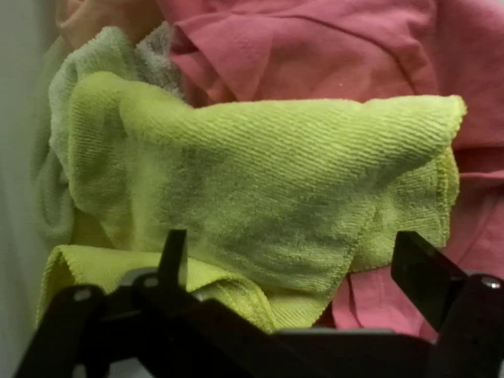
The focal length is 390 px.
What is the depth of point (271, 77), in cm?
15.5
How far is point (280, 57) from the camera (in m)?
0.15
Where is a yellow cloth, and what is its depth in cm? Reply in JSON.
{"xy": [291, 180], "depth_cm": 14.6}
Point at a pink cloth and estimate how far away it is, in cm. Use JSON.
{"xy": [360, 50], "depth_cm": 15.0}
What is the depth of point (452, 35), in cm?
15.6
